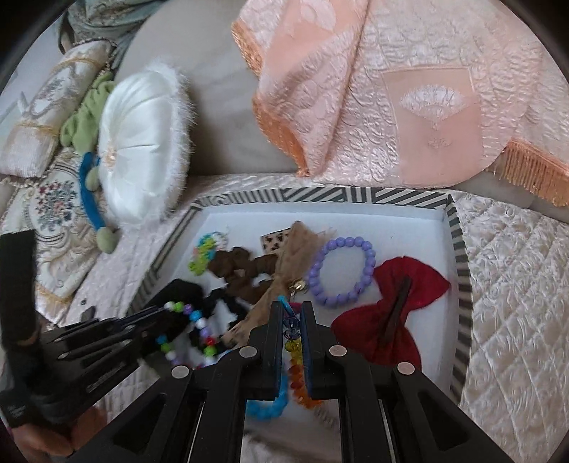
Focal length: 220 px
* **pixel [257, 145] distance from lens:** 14.4 in
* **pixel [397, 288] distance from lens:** 5.9 in
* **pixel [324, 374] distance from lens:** 2.7 in
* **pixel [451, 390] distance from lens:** 3.4 in
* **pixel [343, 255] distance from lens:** 8.0 in
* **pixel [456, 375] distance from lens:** 3.5 in
